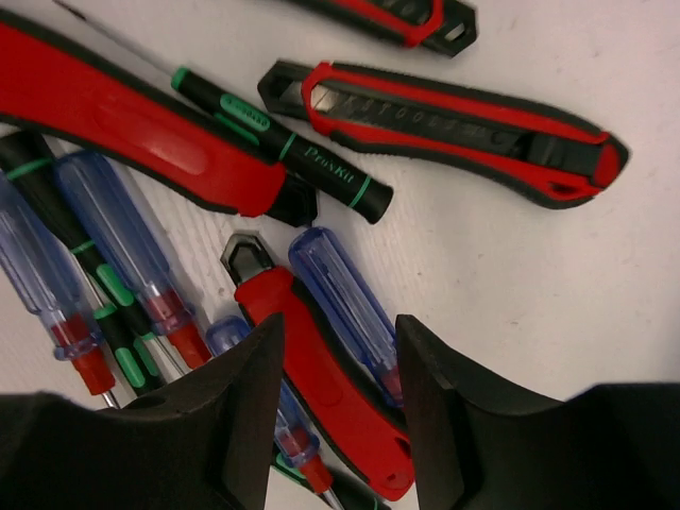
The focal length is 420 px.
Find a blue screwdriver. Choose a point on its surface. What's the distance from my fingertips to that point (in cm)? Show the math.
Where the fingertips would meet: at (339, 323), depth ≈ 14.9 cm
Blue screwdriver: at (340, 292), depth ≈ 18.4 cm
Forward = object depth − fingertip depth = 18.4 − 14.9 = 3.5 cm
Right of the fingertips ≈ 0.0 cm
Down from the fingertips ≈ -0.8 cm
Straight-line distance = √(forward² + right² + down²) = √(3.5² + 0.0² + (-0.8)²) = 3.6 cm
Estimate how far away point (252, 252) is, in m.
0.18
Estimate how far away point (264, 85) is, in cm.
15.8
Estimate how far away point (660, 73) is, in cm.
18.6
